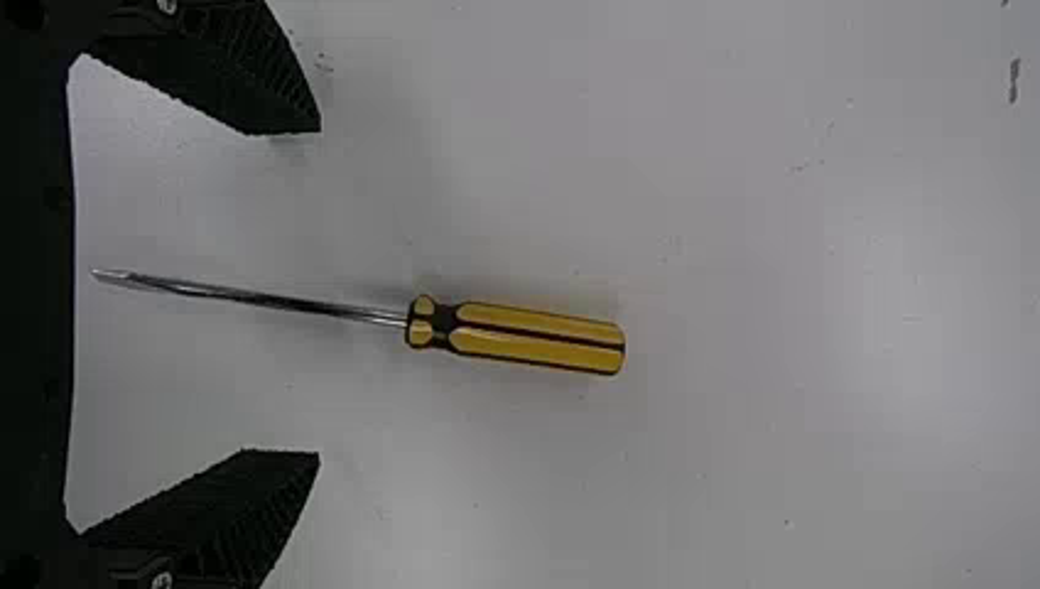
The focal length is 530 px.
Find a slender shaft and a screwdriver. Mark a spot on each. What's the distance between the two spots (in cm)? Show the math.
Slender shaft: at (123, 278), depth ≈ 18.0 cm
Screwdriver: at (479, 330), depth ≈ 18.4 cm
Difference in the image plane ≈ 12.2 cm
Depth difference = 18.4 − 18.0 = 0.4 cm
Distance = √(difference in the image plane² + depth difference²) = √(12.2² + 0.4²) = 12.2 cm
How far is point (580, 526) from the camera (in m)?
0.23
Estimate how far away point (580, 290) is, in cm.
20.6
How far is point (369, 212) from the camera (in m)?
0.19
